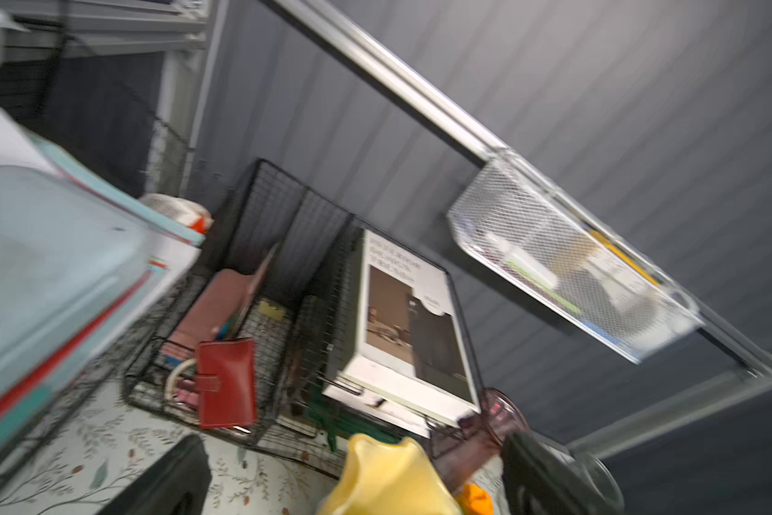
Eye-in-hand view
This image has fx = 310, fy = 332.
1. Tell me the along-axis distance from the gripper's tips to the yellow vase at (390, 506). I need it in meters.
0.131 m or so.
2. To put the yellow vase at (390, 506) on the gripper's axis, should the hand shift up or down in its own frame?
Move the gripper down.
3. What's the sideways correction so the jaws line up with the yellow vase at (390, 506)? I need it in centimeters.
Something like 4.2 cm right.
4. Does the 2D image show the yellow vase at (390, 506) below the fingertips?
Yes.
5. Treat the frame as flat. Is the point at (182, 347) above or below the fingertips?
In the frame, the point at (182, 347) is above the fingertips.
